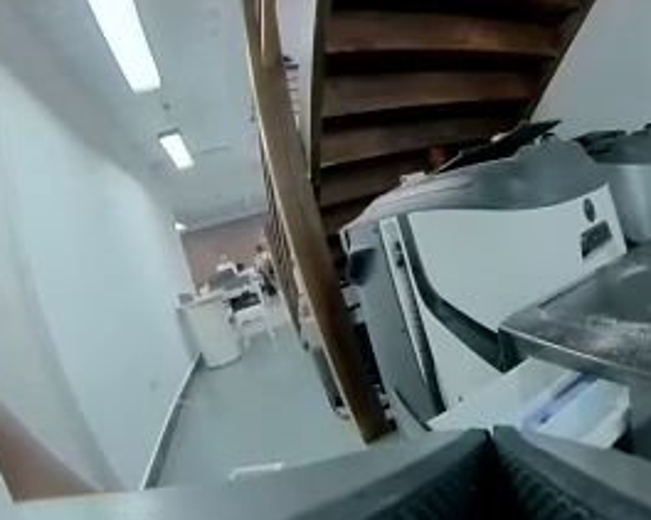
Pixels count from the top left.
Please report the distance between the lens and the spot at pixel x=203, y=245. Answer in centimetres. Don't use digits.

Four hundred eighty-seven centimetres

I'm checking: the spot at pixel x=395, y=119 further than 70 centimetres from the camera? Yes or no?

Yes

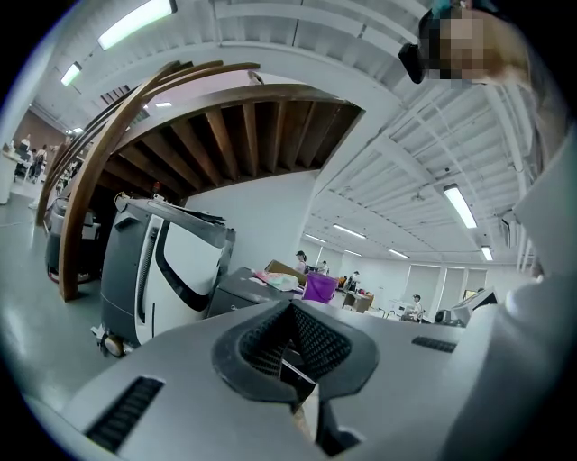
Please report the distance between the lens and the spot at pixel x=357, y=229. Answer in centimetres. Don't use digits.

Three hundred seventy-two centimetres

I'm checking: the spot at pixel x=224, y=154 further than 280 centimetres from the camera? Yes or no?

No

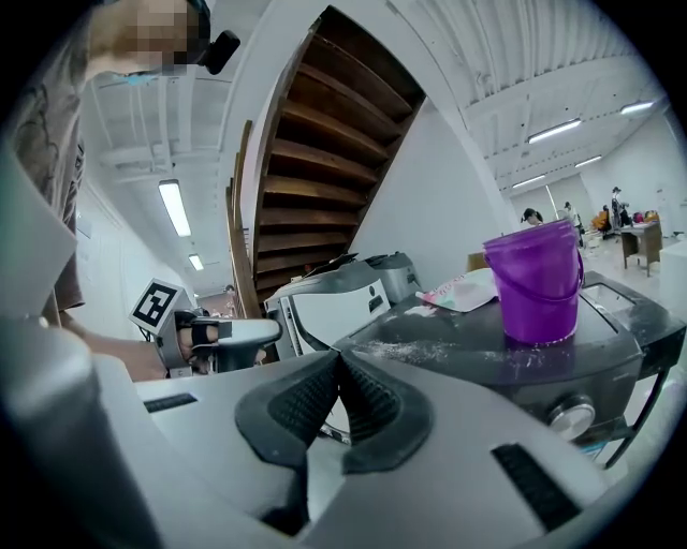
Please report the distance between the lens and the spot at pixel x=419, y=308. Answer in centimetres. Don't use digits.

Fifty-one centimetres

I'm checking: the spot at pixel x=323, y=180 further than 87 centimetres from the camera? Yes or no?

Yes

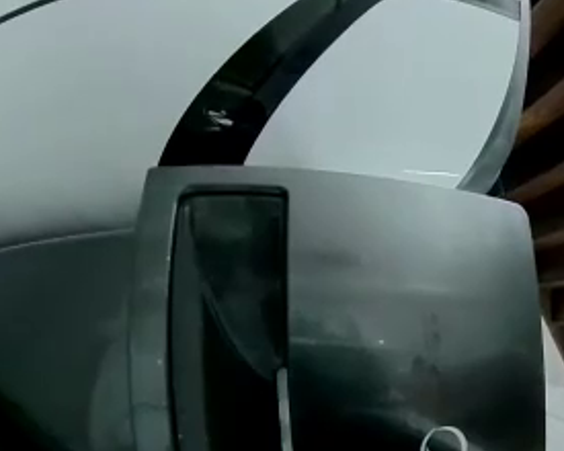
Please report the distance between the lens and the spot at pixel x=552, y=107. Answer in centimetres. Don't use digits.

Ninety-seven centimetres

I'm checking: the spot at pixel x=448, y=406 further than 3 centimetres from the camera? Yes or no?

Yes

